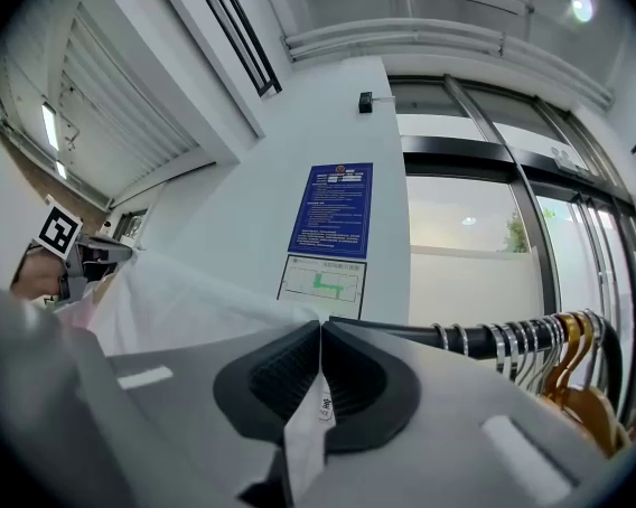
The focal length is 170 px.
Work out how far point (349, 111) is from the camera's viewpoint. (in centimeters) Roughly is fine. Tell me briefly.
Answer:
Looking through the camera, point (349, 111) is about 87 cm away.
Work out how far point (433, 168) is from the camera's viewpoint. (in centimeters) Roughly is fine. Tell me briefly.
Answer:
Looking through the camera, point (433, 168) is about 92 cm away.
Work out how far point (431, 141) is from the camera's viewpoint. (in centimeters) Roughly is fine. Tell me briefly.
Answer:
Looking through the camera, point (431, 141) is about 89 cm away.
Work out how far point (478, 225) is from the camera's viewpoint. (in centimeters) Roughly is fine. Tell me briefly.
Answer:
Looking through the camera, point (478, 225) is about 76 cm away.
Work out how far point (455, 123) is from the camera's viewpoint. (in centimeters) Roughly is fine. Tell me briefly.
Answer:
Looking through the camera, point (455, 123) is about 103 cm away.
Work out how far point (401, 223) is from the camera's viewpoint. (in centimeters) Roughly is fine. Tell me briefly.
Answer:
Looking through the camera, point (401, 223) is about 54 cm away.
